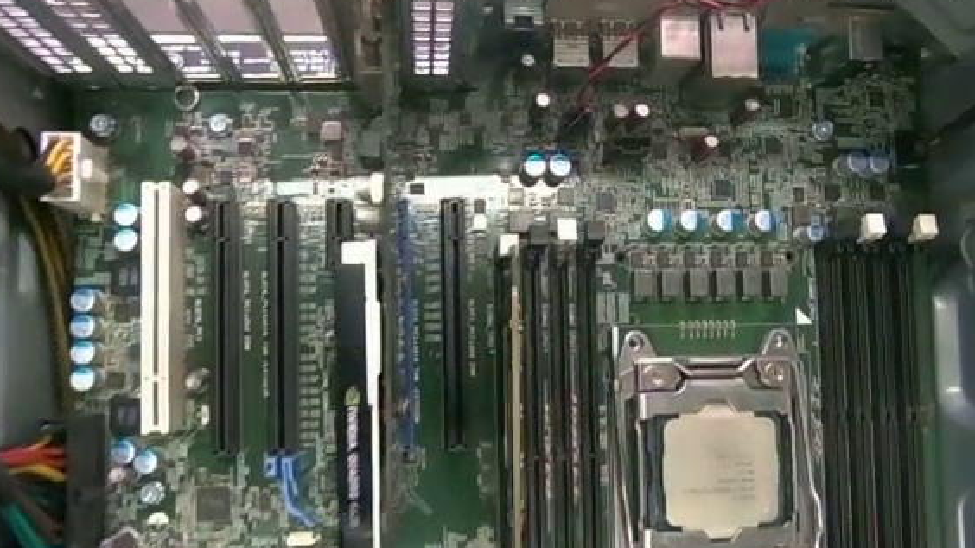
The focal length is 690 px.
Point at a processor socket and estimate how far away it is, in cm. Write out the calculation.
Position in the image: (714, 505)
Edge pixels: (611, 471), (811, 459)
Size in pixels = sqrt((811 - 611)^2 + (471 - 459)^2) = 200 px
Real size: about 7.6 cm
Depth = focal length * real size / size in pixels = 690 * 7.6 / 200 = 26.2 cm
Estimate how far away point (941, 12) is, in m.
0.21
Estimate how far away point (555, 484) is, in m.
0.25
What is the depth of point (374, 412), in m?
0.18
